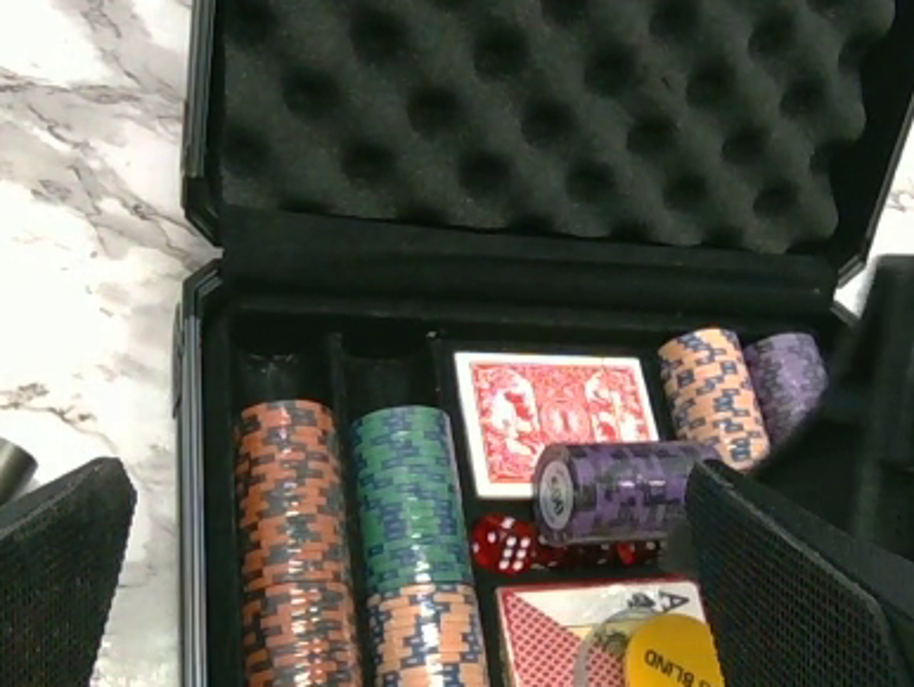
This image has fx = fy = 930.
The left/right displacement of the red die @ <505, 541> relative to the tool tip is 2.9 cm right.
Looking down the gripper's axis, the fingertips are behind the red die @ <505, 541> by 9.7 cm.
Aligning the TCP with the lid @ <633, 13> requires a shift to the right.
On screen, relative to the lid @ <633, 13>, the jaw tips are lower.
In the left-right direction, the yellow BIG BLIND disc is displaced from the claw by 8.9 cm right.
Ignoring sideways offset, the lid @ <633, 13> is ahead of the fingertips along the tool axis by 27.7 cm.
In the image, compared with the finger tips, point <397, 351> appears higher.
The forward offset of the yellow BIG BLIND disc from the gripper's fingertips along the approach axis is 4.6 cm.
